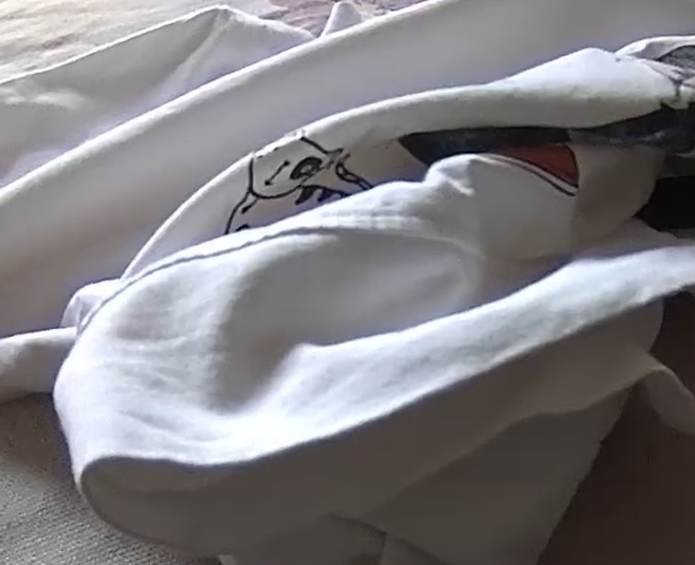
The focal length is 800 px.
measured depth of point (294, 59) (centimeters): 26.1
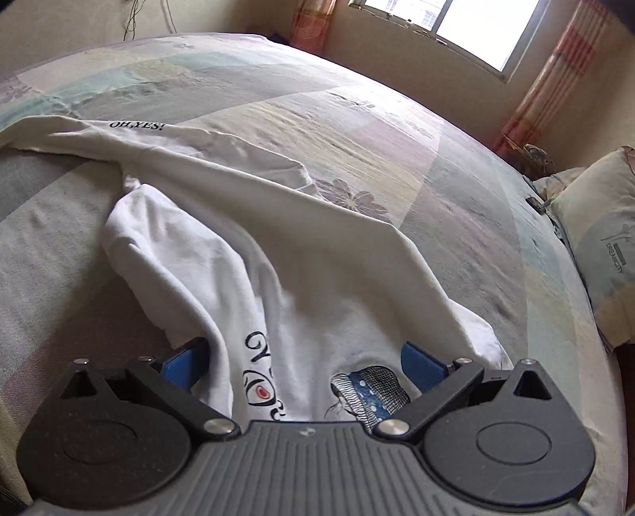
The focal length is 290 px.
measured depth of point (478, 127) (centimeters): 182.7
